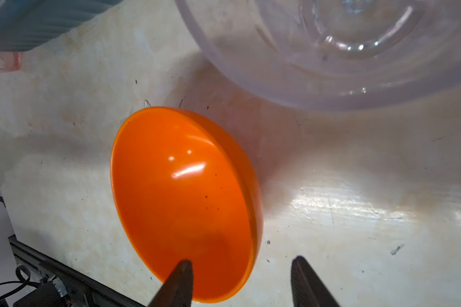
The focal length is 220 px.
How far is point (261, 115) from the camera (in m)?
0.151
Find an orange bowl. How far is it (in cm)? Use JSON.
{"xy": [187, 191], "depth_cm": 18.5}
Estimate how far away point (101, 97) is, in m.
0.239
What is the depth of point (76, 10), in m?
0.175
